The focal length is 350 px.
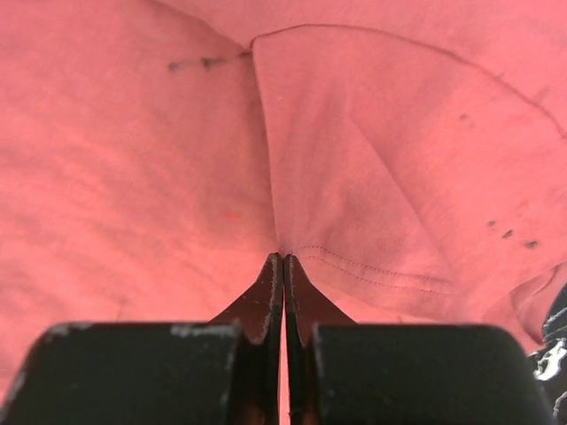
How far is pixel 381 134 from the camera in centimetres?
16.0

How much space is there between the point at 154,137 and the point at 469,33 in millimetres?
143

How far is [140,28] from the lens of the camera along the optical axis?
128 mm

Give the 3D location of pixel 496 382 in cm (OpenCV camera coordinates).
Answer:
(1.9, 1.5, 3.1)

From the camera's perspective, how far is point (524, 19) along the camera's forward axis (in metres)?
0.153

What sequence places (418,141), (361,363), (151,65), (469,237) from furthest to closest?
1. (469,237)
2. (418,141)
3. (151,65)
4. (361,363)

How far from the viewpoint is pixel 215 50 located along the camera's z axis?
0.136 meters

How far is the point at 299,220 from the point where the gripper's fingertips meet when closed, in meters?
0.024

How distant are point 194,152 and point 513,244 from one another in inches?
7.14

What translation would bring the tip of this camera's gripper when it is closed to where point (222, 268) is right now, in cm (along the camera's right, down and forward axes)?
(-3.0, 0.7, 2.2)

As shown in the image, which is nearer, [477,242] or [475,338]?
[475,338]

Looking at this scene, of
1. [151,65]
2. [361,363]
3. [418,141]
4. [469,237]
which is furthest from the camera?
[469,237]

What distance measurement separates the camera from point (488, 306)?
21.2 centimetres

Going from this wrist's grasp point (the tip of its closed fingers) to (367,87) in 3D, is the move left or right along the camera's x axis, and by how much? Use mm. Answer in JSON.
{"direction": "right", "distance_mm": 37}

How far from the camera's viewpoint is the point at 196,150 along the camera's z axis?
0.488ft

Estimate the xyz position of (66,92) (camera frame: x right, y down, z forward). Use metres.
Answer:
(-0.084, -0.047, 0.131)

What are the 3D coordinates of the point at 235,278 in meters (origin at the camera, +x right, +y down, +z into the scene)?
(-0.026, 0.031, 0.175)

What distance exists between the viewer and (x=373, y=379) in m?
0.031

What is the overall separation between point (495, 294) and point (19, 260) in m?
0.253

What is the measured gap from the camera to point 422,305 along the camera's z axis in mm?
195

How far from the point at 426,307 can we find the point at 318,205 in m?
0.092

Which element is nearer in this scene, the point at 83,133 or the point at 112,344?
the point at 112,344

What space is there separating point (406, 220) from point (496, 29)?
9.4cm

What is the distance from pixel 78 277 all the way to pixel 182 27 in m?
0.117

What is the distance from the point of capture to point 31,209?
0.469 feet

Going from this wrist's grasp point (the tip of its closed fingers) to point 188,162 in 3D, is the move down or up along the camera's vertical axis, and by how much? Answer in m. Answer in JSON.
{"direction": "up", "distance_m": 0.043}

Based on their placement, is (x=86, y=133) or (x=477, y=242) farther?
(x=477, y=242)
